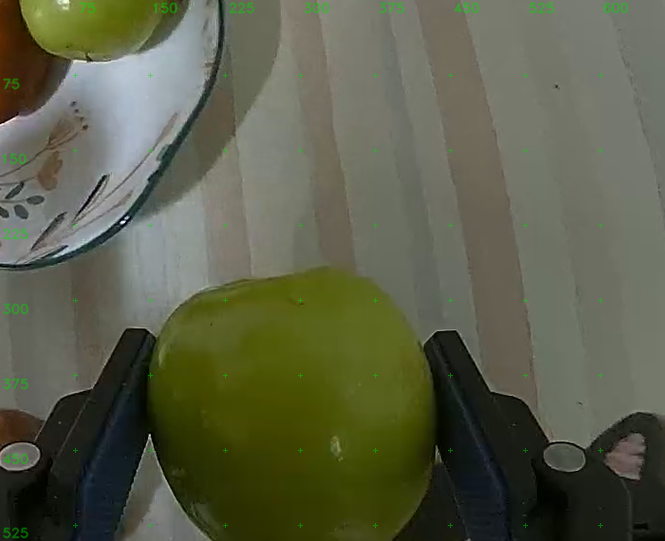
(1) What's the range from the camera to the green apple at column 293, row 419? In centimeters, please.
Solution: 9.0 centimetres, roughly.
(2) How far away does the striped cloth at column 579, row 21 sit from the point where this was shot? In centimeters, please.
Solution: I'd say 15.3 centimetres.
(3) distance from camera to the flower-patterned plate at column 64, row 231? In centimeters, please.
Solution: The camera is 18.3 centimetres from the flower-patterned plate at column 64, row 231.
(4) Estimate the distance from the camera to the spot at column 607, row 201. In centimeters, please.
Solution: Roughly 15.0 centimetres from the viewpoint.
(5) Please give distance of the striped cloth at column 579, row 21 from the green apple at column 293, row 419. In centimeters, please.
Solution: Around 14.0 centimetres, point to point.
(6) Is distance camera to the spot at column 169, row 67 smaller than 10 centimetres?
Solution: no
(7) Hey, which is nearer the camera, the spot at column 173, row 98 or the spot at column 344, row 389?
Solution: It looks like the spot at column 344, row 389 is nearer.
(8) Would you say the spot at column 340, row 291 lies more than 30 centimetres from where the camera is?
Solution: no
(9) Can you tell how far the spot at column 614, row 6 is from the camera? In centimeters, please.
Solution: About 14.9 centimetres from the camera.
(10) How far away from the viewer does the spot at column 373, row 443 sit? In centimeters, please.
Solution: Around 9.1 centimetres.
